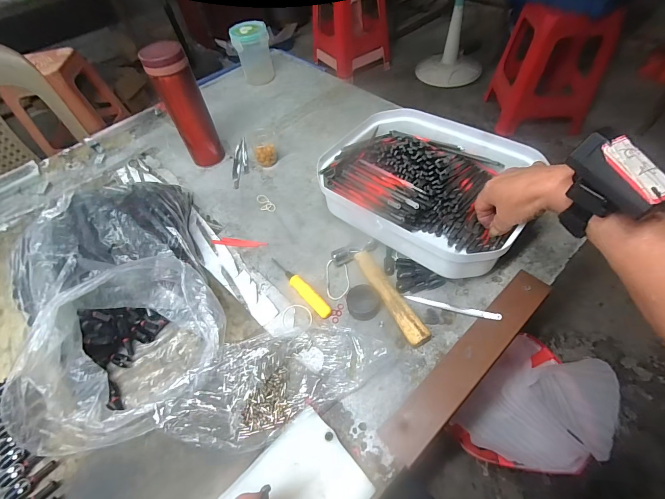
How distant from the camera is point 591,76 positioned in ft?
4.72

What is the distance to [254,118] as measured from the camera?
66.7 cm

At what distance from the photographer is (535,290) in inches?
15.14

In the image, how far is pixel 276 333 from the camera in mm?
383

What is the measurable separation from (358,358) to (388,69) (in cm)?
209.4

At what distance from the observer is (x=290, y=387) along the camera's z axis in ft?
1.14

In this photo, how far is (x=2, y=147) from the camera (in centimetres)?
81.2

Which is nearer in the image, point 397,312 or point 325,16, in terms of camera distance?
point 397,312

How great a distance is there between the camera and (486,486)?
0.79 meters

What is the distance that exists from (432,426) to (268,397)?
0.17m

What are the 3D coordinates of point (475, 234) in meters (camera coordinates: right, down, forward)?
(0.187, -0.020, 0.427)

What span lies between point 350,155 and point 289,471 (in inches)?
15.45

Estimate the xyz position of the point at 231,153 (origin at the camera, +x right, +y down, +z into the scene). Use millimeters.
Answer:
(-189, -179, 607)

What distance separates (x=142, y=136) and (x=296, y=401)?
61.3 centimetres

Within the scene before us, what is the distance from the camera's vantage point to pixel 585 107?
155.8 cm

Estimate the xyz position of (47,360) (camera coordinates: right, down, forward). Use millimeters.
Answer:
(-286, 111, 326)

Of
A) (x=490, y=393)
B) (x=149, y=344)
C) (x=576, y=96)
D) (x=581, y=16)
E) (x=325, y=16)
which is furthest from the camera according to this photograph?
(x=325, y=16)

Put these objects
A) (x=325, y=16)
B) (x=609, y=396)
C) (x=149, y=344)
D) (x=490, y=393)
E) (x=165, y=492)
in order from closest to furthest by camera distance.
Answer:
(x=165, y=492) < (x=149, y=344) < (x=609, y=396) < (x=490, y=393) < (x=325, y=16)

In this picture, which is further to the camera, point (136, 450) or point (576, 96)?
point (576, 96)

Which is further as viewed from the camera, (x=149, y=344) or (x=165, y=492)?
(x=149, y=344)

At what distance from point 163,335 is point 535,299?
0.45 m

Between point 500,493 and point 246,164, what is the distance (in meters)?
0.95

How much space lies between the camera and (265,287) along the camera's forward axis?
429 mm
